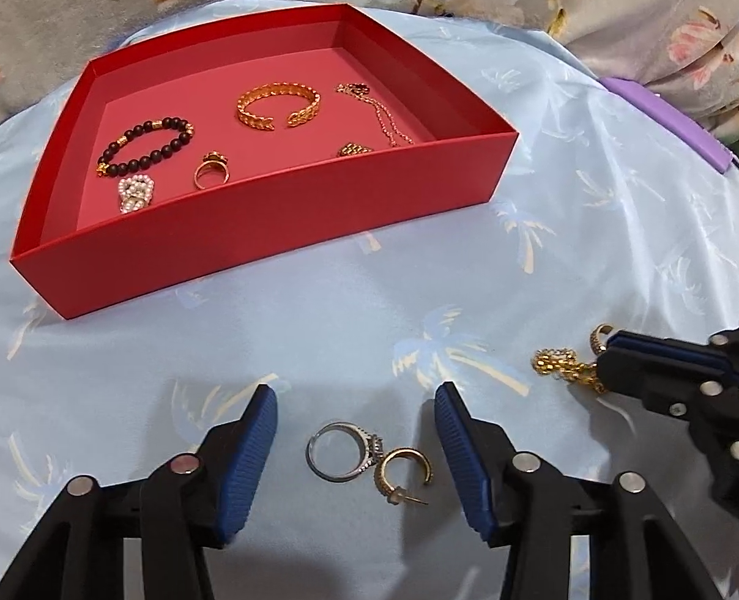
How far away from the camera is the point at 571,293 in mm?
164

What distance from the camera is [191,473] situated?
2.73 inches

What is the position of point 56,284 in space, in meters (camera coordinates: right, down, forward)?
(-0.130, -0.006, 0.117)

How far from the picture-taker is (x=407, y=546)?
97 mm

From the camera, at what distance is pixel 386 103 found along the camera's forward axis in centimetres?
25.0

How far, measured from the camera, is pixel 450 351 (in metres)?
0.142

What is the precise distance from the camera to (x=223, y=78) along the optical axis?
0.261m

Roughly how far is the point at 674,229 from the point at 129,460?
352mm

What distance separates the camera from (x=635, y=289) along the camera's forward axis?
167 mm

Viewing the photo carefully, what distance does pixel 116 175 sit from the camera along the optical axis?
19.1 centimetres

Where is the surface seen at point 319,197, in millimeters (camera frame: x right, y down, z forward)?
(-20, -42, 149)

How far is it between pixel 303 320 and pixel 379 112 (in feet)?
0.564

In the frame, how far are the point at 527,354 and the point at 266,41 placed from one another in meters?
0.326

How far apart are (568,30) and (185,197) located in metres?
0.578

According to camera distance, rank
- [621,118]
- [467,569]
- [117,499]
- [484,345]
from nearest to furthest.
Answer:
[117,499] → [467,569] → [484,345] → [621,118]

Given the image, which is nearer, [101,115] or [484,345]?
[484,345]

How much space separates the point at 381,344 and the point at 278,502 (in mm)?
69

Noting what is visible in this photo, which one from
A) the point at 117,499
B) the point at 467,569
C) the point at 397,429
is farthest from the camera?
the point at 397,429

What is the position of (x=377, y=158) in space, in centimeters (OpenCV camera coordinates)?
(0.4, -5.7, 14.4)

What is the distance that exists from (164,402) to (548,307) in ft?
0.542

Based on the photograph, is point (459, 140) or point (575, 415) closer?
point (575, 415)

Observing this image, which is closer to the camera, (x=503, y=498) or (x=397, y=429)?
(x=503, y=498)

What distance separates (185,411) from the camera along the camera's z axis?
0.119 meters
